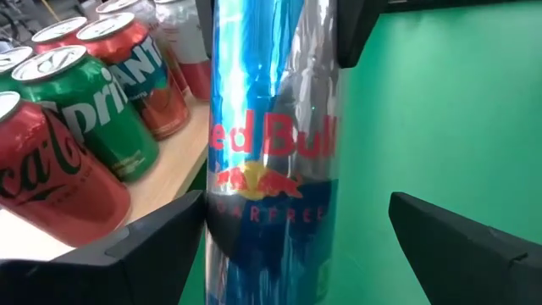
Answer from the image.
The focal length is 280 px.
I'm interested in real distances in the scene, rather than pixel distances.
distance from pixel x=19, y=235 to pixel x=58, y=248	55 mm
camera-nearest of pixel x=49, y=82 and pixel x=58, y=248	Pixel x=49, y=82
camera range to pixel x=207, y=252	101 mm
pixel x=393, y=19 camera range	502 mm
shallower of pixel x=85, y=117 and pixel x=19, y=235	Pixel x=85, y=117
